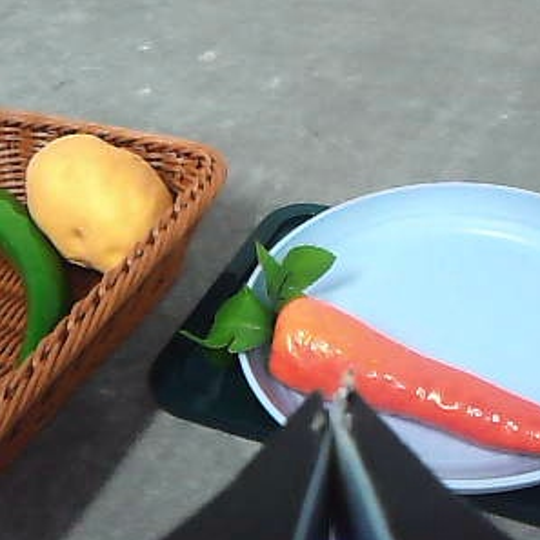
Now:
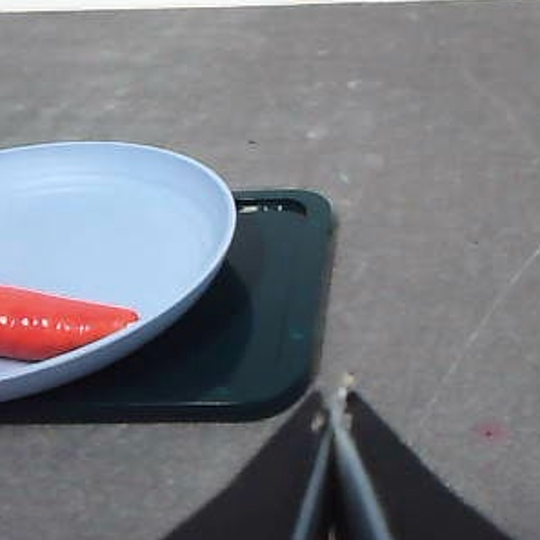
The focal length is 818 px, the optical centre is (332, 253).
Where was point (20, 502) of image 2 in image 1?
out of view
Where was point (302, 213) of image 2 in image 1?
out of view
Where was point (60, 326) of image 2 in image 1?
[511, 425]
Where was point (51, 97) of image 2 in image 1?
[444, 94]
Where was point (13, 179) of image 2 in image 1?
[433, 214]
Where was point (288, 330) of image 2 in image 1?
out of view
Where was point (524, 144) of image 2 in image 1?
out of view
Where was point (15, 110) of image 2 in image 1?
[410, 106]
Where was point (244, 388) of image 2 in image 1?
out of view
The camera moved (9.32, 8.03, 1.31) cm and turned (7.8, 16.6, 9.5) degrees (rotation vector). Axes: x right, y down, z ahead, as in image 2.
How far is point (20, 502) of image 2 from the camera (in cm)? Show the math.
Same point in image 1: out of view, so can't triangulate
Depth ≈ 27.4 cm
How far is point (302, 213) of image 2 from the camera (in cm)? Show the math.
Same point in image 1: out of view, so can't triangulate
Depth ≈ 41.3 cm
